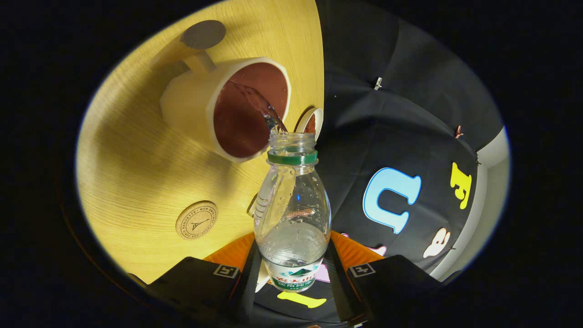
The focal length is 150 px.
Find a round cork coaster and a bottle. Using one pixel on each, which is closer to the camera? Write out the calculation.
Round cork coaster: at (197, 217), depth ≈ 21.4 cm
Bottle: at (292, 217), depth ≈ 9.1 cm
Compare the depths: 9.1 < 21.4
Closer: bottle
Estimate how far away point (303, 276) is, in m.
0.101
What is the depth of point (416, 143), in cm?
59.4
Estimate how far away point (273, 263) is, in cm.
9.8
